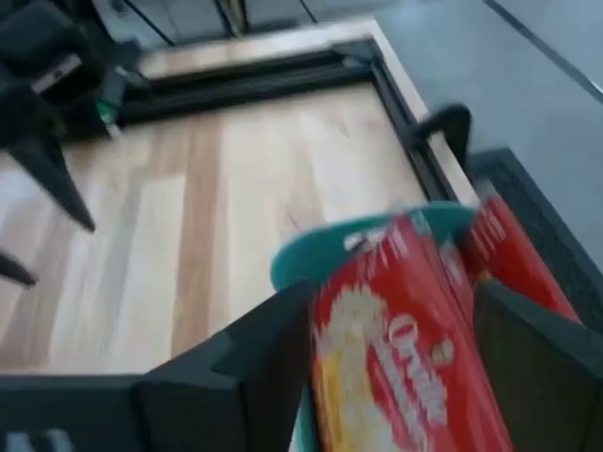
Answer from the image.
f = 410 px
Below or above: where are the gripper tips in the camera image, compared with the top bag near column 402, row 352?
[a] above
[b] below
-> a
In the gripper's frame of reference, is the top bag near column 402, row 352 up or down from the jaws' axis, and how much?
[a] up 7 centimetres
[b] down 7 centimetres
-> b
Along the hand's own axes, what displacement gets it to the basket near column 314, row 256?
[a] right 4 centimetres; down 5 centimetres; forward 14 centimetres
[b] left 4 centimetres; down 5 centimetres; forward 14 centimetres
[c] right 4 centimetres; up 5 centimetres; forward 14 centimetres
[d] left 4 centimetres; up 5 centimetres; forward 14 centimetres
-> b
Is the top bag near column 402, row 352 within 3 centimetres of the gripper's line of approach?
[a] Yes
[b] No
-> b
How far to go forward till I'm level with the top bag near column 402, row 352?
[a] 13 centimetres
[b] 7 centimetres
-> b
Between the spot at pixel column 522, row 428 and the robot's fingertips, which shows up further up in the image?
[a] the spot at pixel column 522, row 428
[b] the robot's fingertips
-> b
